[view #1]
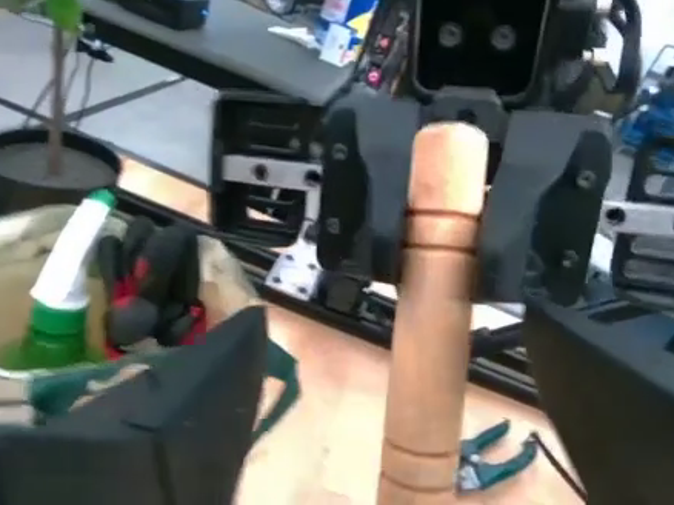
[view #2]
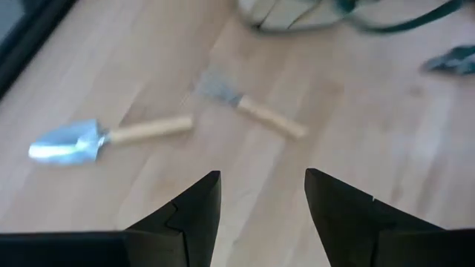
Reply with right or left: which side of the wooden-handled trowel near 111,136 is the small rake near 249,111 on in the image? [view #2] right
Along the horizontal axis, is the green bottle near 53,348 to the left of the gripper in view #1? yes
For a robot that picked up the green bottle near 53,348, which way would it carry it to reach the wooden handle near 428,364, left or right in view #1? right
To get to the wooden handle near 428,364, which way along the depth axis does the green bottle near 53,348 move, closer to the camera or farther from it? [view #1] closer
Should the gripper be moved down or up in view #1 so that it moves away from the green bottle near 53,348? up
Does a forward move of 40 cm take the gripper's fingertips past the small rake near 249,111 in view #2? yes
